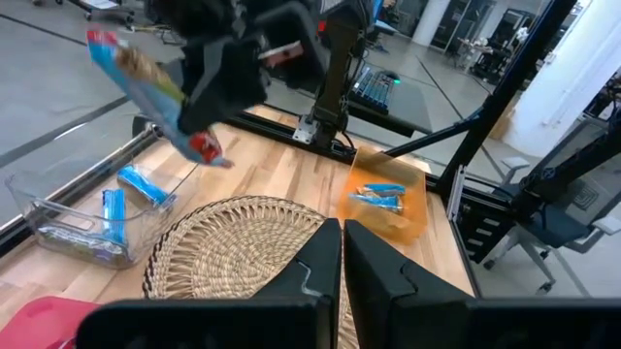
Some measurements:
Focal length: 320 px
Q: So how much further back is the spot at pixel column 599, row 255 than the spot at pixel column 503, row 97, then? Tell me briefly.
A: Around 146.3cm, I think.
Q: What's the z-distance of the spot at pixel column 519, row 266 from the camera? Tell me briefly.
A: Its depth is about 190.1cm.
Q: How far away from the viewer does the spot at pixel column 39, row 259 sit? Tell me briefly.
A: 42.4cm from the camera.
